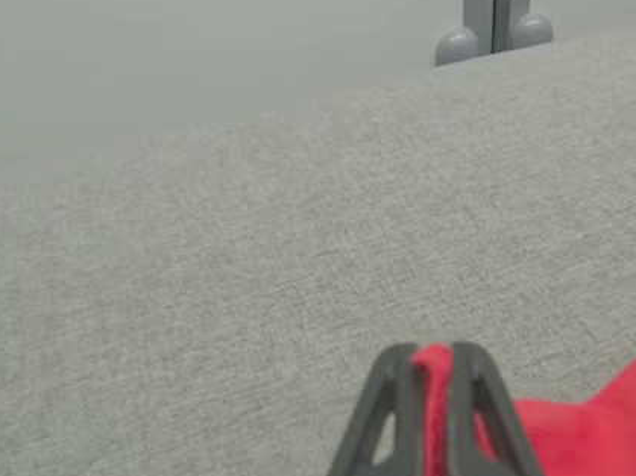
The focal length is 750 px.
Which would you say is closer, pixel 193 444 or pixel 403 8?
pixel 193 444

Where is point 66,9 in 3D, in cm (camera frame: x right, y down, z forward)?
(-16.7, -15.2, 55.9)

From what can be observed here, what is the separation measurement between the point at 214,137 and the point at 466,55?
1.264 feet

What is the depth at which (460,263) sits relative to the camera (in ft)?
0.71

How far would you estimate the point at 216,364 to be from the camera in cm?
20.0

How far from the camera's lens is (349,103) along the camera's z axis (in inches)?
12.59

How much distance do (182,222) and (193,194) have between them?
0.02 m

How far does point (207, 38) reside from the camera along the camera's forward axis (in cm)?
59.2

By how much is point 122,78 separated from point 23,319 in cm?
39.5

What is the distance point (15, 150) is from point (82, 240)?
0.38 m

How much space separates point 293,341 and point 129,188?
0.12 m

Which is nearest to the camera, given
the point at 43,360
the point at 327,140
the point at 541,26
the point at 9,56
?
the point at 43,360

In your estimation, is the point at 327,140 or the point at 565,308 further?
the point at 327,140

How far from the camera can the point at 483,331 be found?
192 millimetres

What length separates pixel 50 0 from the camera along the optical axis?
0.55 m

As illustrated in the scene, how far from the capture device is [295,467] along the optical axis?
170 mm

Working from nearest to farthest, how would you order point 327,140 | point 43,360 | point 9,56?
point 43,360 < point 327,140 < point 9,56

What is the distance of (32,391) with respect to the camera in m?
0.20

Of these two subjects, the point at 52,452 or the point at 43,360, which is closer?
the point at 52,452

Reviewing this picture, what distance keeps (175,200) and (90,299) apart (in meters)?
0.06

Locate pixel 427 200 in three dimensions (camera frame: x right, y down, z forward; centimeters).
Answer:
(3.6, -1.2, 24.6)

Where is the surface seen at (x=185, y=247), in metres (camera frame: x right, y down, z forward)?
(-0.040, 0.004, 0.246)

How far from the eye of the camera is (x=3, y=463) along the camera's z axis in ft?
0.62
